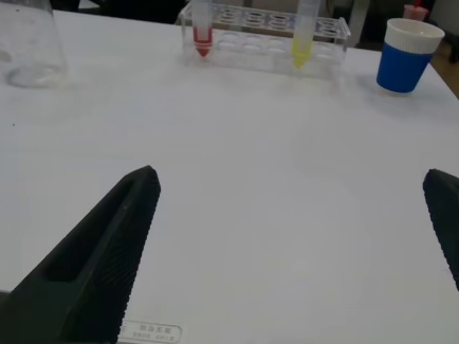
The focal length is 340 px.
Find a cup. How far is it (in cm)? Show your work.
Location: (412, 37)
Opposite edges: (403, 92), (417, 21)
Span in the image = √((417 − 403)² + (92 − 21)²) = 72 px
Real span ≈ 9.9 cm
Distance = focal length × real span ÷ span in the image = 340 × 9.9 ÷ 72 = 46.8 cm
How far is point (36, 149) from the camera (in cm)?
33.9
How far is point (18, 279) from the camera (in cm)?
23.3
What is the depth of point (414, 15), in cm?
124.7
